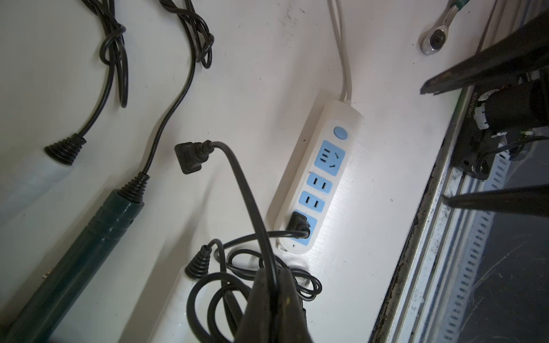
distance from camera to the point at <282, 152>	25.8 cm
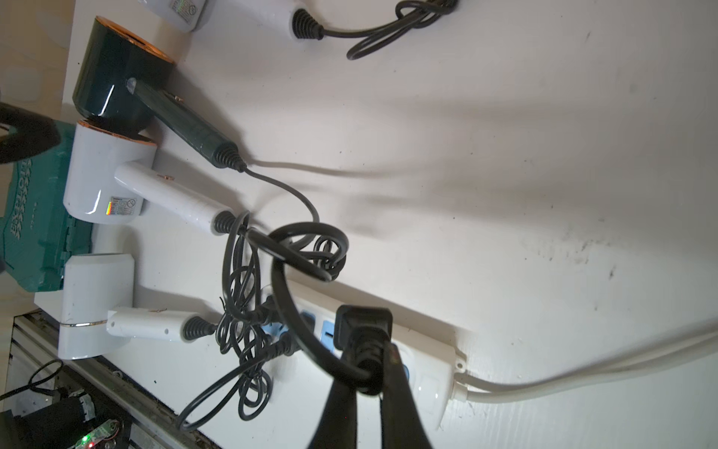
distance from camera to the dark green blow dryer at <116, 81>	29.3 cm
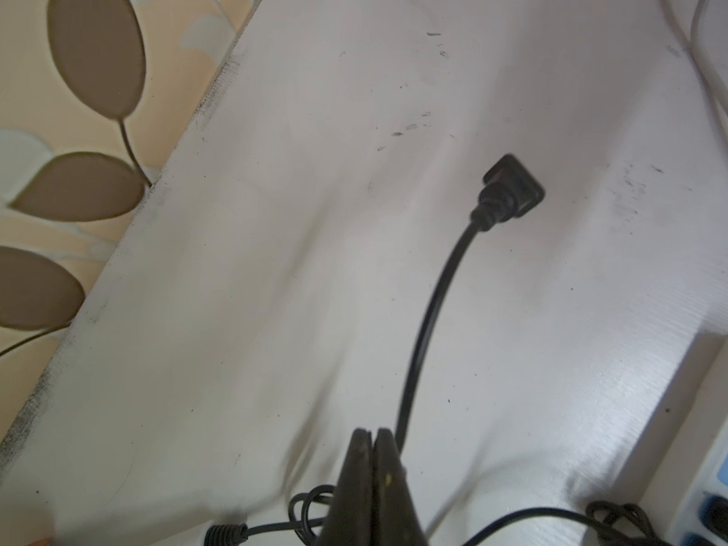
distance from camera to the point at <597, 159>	24.0 cm
